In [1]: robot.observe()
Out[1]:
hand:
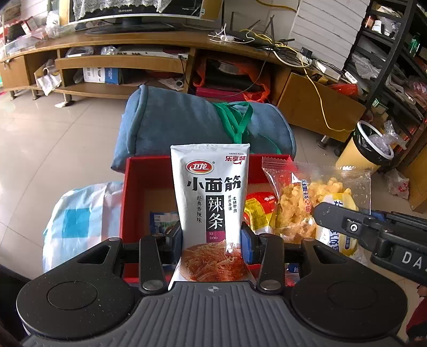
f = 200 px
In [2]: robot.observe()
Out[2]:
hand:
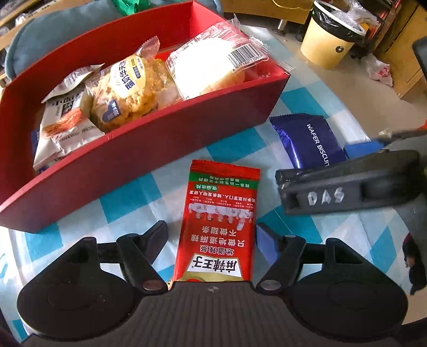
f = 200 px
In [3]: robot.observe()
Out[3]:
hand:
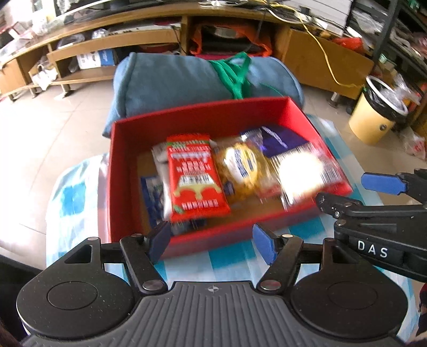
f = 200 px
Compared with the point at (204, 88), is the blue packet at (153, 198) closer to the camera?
yes
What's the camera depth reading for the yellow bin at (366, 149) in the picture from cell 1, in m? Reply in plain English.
Along the camera's viewing axis, the yellow bin at (366, 149) in the picture from cell 1 is 0.705 meters out.
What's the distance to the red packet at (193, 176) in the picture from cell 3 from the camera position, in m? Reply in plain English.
The red packet at (193, 176) in the picture from cell 3 has a depth from the camera of 0.228 meters.
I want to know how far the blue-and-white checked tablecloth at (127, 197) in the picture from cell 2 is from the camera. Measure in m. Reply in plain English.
The distance from the camera to the blue-and-white checked tablecloth at (127, 197) in the picture from cell 2 is 0.163 meters.
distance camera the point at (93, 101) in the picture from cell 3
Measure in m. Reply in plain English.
The range from the camera to the point at (93, 101) in the picture from cell 3 is 0.803 meters.
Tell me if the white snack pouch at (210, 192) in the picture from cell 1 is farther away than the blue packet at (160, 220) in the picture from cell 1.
no
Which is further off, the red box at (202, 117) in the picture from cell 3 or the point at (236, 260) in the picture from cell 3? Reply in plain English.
Comparing the red box at (202, 117) in the picture from cell 3 with the point at (236, 260) in the picture from cell 3, the object at greater depth is the red box at (202, 117) in the picture from cell 3.
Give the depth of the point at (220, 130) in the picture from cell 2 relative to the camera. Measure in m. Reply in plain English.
Measured from the camera, the point at (220, 130) in the picture from cell 2 is 0.173 meters away.
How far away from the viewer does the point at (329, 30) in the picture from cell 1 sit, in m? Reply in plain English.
The point at (329, 30) in the picture from cell 1 appears at a camera distance of 0.720 meters.
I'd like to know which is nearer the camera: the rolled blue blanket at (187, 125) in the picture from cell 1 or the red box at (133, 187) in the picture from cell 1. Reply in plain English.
Between the rolled blue blanket at (187, 125) in the picture from cell 1 and the red box at (133, 187) in the picture from cell 1, the lens is nearest to the red box.
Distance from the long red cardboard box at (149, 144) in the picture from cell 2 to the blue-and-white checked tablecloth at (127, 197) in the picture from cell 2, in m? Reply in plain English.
The distance of the blue-and-white checked tablecloth at (127, 197) in the picture from cell 2 from the long red cardboard box at (149, 144) in the picture from cell 2 is about 0.058 meters.
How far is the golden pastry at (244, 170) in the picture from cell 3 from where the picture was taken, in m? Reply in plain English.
The golden pastry at (244, 170) in the picture from cell 3 has a depth from the camera of 0.245 meters.
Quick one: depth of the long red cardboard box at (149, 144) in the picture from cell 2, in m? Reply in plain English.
The long red cardboard box at (149, 144) in the picture from cell 2 is at a depth of 0.135 meters.
